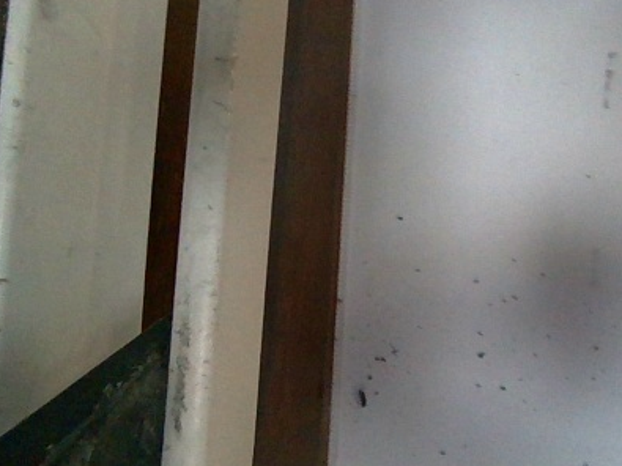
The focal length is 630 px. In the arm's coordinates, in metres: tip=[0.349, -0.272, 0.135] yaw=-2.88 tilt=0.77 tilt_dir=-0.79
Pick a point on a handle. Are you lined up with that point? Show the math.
Handle: pixel (222, 233)
Spot straight below the gripper: (584, 322)
Error right in the image ≈ -0.025 m
Error up in the image ≈ 0.015 m
Image right, in the arm's axes = (cos(yaw), sin(yaw)) = (cos(-2.88), sin(-2.88)) = (-0.966, -0.259)
Image up, in the arm's axes = (-sin(yaw), cos(yaw)) = (0.259, -0.966)
Move = error right · image right + error up · image up = -0.025 · (-0.966, -0.259) + 0.015 · (0.259, -0.966) = (0.028, -0.008) m
Goal = tip + move = (0.349, -0.272) + (0.028, -0.008) = (0.377, -0.280) m
Length of the move = √(0.028² + (-0.008)²) = 0.029 m
Lined up (within 0.02 m)? 0.029 ≥ 0.02, so no
